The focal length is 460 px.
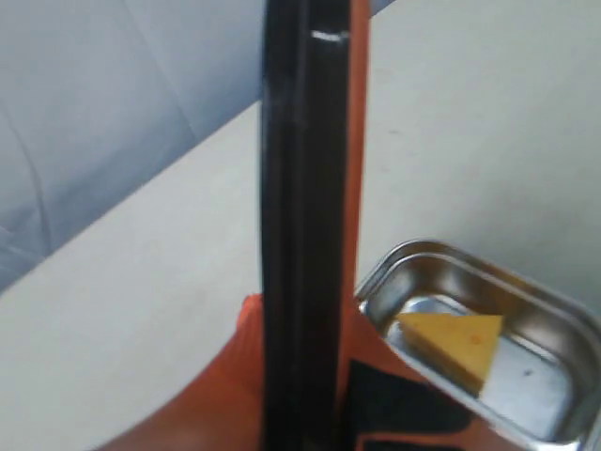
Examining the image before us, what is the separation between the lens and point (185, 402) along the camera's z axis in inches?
2.77

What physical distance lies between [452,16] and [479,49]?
3.70 inches

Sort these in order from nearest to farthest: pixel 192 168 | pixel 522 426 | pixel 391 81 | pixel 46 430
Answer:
pixel 522 426
pixel 46 430
pixel 192 168
pixel 391 81

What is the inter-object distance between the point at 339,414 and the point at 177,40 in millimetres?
545

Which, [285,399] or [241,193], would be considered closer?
[285,399]

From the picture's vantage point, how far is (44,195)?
525 millimetres

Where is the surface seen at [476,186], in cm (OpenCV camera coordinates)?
(16.9, -1.7, 44.2)

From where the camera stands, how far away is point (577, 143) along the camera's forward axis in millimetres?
453

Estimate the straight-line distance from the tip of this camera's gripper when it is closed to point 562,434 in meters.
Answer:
0.260

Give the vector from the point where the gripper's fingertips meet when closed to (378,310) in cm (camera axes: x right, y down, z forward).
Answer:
(5.9, 4.9, 23.4)

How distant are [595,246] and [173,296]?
14.20 inches

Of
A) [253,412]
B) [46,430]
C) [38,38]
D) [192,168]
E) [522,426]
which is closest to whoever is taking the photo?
[253,412]

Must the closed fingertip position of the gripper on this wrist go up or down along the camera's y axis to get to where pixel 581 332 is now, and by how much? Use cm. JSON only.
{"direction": "down", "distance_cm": 4.8}

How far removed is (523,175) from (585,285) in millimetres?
122

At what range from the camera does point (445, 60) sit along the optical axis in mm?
587

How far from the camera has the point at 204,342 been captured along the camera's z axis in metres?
0.389

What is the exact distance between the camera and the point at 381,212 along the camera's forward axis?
1.452 feet

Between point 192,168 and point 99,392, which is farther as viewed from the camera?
point 192,168

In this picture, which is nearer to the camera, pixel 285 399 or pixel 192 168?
pixel 285 399

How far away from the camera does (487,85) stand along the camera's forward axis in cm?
53.8

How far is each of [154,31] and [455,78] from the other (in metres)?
0.355

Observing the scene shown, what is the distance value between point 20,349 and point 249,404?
43.9 centimetres

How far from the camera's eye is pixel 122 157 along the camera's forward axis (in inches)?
22.48

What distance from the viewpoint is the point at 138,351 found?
15.56 inches

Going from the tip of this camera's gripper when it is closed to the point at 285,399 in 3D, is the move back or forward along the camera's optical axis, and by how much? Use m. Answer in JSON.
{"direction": "back", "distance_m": 0.047}

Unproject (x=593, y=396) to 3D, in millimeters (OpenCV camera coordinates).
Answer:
(180, 118, 285)

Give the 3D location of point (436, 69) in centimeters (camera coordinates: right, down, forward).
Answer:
(17.1, -16.7, 57.9)
